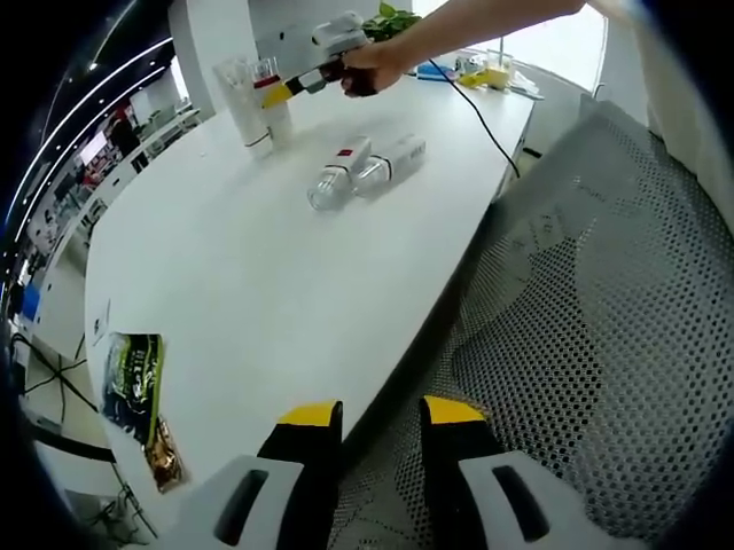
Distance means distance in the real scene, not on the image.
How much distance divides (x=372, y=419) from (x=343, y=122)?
0.455 meters

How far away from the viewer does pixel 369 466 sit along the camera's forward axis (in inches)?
4.90

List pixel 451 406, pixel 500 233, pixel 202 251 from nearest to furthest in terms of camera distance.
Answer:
1. pixel 451 406
2. pixel 500 233
3. pixel 202 251

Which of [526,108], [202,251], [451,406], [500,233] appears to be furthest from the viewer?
[526,108]

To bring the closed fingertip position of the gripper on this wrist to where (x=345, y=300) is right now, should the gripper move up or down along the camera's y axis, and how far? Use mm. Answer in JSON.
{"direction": "up", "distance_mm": 43}

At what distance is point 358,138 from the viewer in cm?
25.9

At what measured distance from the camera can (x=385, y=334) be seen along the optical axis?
0.163 meters

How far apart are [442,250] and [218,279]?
8.17 inches

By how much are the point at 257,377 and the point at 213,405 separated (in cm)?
4.7

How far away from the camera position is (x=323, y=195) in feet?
0.721

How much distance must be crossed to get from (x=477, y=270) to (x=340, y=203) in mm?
148

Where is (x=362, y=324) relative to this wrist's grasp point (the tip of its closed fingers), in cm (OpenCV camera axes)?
(-0.8, -2.6, 4.3)

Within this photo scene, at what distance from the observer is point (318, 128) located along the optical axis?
1.161ft

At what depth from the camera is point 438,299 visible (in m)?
0.175

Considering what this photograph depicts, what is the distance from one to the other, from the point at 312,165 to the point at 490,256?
0.799 feet

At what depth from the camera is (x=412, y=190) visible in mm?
240

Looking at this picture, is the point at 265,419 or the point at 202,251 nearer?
the point at 265,419

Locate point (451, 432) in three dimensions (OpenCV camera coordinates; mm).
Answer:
(28, 54, 78)

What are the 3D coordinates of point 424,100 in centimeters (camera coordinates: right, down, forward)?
(11.1, -45.0, 43.6)

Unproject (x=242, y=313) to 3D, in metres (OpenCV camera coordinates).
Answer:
(-0.111, 0.019, 0.176)

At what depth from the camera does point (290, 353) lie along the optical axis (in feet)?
0.519

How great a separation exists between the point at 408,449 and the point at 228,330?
6.34 inches

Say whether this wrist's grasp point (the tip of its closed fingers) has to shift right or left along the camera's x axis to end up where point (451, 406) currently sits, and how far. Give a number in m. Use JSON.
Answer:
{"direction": "right", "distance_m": 0.035}

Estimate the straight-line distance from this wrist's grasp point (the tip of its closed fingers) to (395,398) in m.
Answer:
0.035

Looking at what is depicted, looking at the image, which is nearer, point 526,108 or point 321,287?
point 321,287

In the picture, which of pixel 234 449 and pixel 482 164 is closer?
pixel 234 449

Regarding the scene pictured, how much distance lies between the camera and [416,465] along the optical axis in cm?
11.9
